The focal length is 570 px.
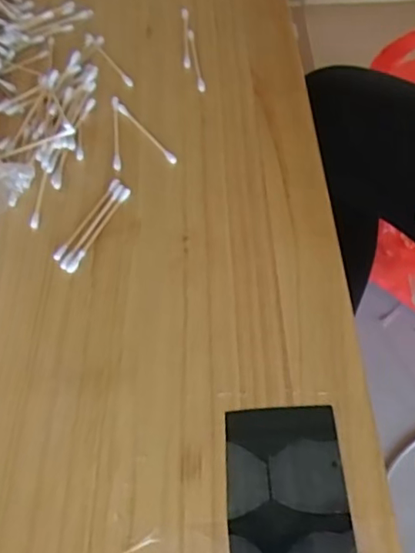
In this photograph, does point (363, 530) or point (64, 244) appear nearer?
point (363, 530)

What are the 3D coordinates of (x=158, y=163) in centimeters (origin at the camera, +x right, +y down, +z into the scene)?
(-3.6, -8.2, 41.3)

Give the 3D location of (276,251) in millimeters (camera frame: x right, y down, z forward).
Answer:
(45, -17, 372)

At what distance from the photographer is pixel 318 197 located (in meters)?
0.388

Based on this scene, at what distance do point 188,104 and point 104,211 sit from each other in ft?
0.385

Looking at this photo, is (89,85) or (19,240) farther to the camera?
(89,85)

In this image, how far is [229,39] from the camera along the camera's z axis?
490 mm

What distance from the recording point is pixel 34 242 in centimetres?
38.3

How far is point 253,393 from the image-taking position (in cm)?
32.5

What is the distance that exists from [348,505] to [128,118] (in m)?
0.308

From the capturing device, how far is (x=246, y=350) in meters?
0.338

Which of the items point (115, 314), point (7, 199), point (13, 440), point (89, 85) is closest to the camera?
point (13, 440)

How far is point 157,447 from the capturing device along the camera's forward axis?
1.028 ft

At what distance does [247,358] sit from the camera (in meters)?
0.336

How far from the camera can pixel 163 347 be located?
0.342m

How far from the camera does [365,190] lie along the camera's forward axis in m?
0.486

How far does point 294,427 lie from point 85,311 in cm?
14.3

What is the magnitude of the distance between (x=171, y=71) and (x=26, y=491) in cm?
32.5

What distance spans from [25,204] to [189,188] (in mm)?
114

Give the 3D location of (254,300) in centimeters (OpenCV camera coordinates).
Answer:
(2.9, 1.5, 35.5)

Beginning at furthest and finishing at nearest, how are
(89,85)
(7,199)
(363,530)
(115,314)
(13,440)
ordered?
(89,85) > (7,199) > (115,314) > (13,440) > (363,530)

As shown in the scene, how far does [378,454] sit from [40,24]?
43.2 cm
